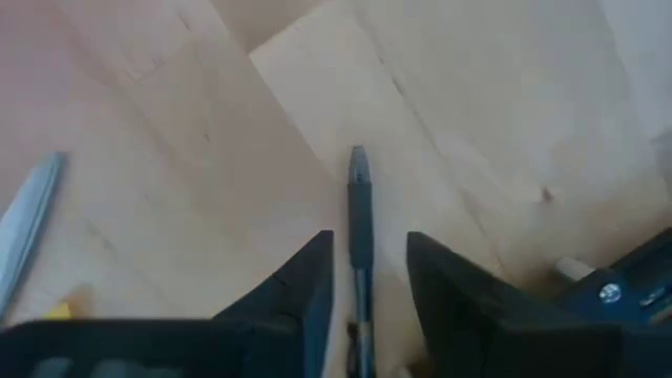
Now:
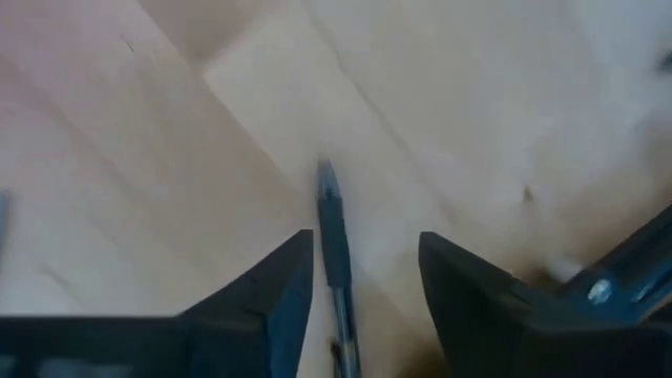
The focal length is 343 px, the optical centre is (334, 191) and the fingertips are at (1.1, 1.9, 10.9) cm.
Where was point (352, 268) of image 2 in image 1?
[375, 250]
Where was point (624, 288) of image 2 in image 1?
[633, 292]
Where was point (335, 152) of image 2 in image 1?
[367, 142]
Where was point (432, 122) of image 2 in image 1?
[460, 119]
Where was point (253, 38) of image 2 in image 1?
[302, 29]
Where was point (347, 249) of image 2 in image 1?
[372, 232]
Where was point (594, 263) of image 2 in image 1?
[610, 264]
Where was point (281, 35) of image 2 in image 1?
[329, 29]
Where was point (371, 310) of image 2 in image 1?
[388, 292]
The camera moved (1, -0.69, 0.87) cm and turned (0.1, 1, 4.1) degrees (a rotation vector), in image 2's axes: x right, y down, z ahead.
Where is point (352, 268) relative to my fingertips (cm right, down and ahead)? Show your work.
Same point in image 1: (375, 250)
Lens distortion: small
Without the rotation = (375, 250) rotated by (-0.1, -1, -4.1) degrees = (373, 248)
Shift in x = 373 − 352 = 21 px
Pixels from centre = 373 − 334 = 39 px
Depth = (focal length × move right − pixels from centre × move ahead) / shift = (343 × 1 − 39 × 0.87) / 21 = (343 − 33.93) / 21 = 309.07 / 21 = 14.7 cm
Right of the camera = (x − centre x) × depth / focal length = (352 − 334) × 14.7 / 343 = 0.8 cm
Down from the camera = (y − centre y) × depth / focal length = (268 − 191) × 14.7 / 343 = 3.3 cm
From the fingertips = (right, down, depth) − fingertips = (0.8, 3.3, 14.7) − (1.1, 1.9, 10.9) = (-0.3, 1.4, 3.8) cm
Between the fingers? no
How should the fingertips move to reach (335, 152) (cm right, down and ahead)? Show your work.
Same point in image 1: (367, 142)
Lens distortion: small
Without the rotation = (367, 142) rotated by (-0.1, -1, -4.1) degrees = (357, 141)
Shift in x = 357 − 335 = 22 px
Pixels from centre = 357 − 334 = 23 px
Depth = (focal length × move right − pixels from centre × move ahead) / shift = (343 × 1 − 23 × 0.87) / 22 = (343 − 20.01) / 22 = 322.99 / 22 = 14.7 cm
Right of the camera = (x − centre x) × depth / focal length = (335 − 334) × 14.7 / 343 = 0.0 cm
Down from the camera = (y − centre y) × depth / focal length = (152 − 191) × 14.7 / 343 = -1.7 cm
From the fingertips = (right, down, depth) − fingertips = (0.0, -1.7, 14.7) − (1.1, 1.9, 10.9) = (-1.1, -3.6, 3.8) cm
Between the fingers? no
